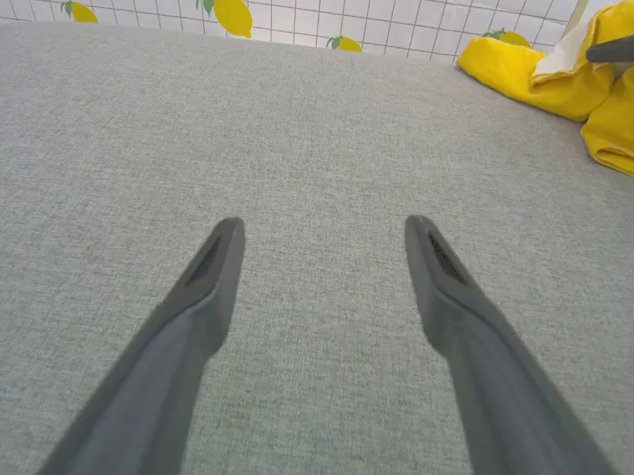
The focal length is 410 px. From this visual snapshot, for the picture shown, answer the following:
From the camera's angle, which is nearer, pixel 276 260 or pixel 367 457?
pixel 367 457

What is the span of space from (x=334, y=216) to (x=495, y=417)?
0.486 ft

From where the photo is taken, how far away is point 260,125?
254 mm

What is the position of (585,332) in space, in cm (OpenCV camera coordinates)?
(11.3, 4.0, 17.6)

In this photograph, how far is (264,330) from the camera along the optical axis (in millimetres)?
164

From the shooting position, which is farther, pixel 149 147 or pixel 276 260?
pixel 149 147

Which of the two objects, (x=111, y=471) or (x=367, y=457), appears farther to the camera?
(x=367, y=457)

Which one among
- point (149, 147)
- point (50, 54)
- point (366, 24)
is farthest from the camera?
point (366, 24)

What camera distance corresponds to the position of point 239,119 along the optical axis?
0.842ft

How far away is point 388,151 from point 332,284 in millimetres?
105

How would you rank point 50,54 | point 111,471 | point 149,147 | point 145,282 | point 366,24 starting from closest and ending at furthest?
1. point 111,471
2. point 145,282
3. point 149,147
4. point 50,54
5. point 366,24

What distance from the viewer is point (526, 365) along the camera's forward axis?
0.068 metres

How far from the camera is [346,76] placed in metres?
0.324

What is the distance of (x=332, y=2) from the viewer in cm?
78.7

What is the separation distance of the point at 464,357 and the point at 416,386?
0.293 feet

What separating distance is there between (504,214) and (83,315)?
0.204 m

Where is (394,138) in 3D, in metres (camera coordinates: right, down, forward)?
(0.048, -0.063, 0.257)

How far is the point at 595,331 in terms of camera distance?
177mm

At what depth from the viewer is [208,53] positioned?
0.335 meters

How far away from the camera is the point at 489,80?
1.090ft

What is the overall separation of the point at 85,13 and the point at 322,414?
1021mm

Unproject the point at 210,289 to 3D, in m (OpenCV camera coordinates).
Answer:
(-0.021, 0.010, 0.082)

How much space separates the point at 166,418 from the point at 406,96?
28.7 centimetres
